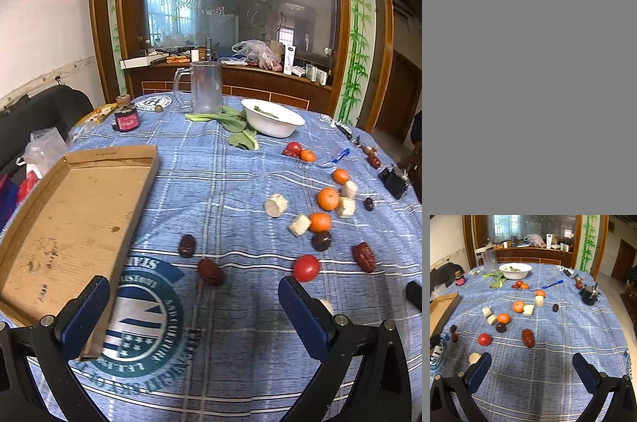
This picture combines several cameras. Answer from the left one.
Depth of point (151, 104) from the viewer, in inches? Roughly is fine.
Looks like 21 inches.

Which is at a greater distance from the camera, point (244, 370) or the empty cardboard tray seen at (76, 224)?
the empty cardboard tray seen at (76, 224)

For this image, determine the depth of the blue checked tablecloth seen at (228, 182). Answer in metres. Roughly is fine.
Roughly 0.30 metres from the viewpoint.

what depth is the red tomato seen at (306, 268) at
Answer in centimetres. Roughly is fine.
19 centimetres, roughly.

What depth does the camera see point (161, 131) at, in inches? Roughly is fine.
I'd estimate 16 inches.

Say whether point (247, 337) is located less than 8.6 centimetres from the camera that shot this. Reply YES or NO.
NO.

